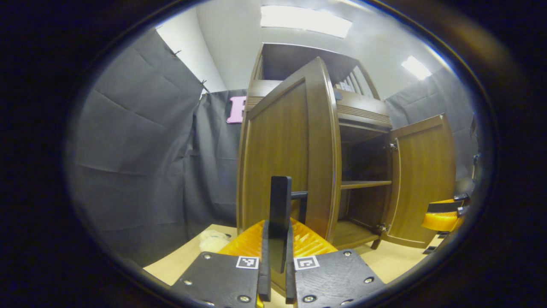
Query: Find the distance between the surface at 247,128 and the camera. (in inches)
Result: 6.0 in
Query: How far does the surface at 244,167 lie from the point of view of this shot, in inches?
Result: 5.8 in
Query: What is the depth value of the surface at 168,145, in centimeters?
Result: 15.3 cm
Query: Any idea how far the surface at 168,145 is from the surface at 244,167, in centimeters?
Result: 12.2 cm
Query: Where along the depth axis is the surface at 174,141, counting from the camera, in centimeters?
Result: 15.6 cm
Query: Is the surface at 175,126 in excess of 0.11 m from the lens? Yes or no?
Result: yes
